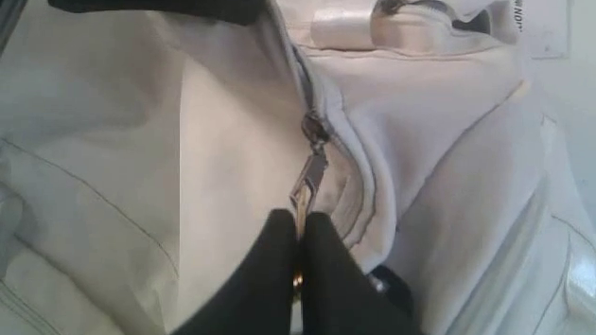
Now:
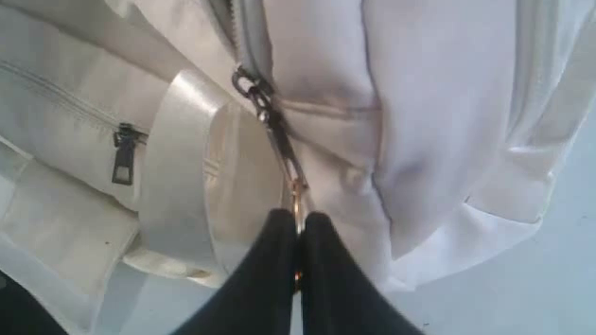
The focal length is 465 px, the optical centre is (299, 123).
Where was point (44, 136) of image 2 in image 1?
out of view
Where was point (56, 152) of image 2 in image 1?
out of view
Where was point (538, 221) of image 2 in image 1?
out of view
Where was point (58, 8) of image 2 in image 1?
[74, 260]
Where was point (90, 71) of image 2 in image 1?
out of view
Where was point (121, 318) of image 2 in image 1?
out of view
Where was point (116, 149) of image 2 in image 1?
out of view
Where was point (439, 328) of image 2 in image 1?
out of view
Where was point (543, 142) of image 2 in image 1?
out of view
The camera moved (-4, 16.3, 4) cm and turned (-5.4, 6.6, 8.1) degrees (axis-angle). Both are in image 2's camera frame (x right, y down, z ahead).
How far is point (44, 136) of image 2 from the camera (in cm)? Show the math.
Same point in image 1: out of view, so can't triangulate
Depth by eye ≈ 27.7 cm
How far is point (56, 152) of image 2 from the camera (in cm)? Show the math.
Same point in image 1: out of view, so can't triangulate
Depth by eye ≈ 27.5 cm
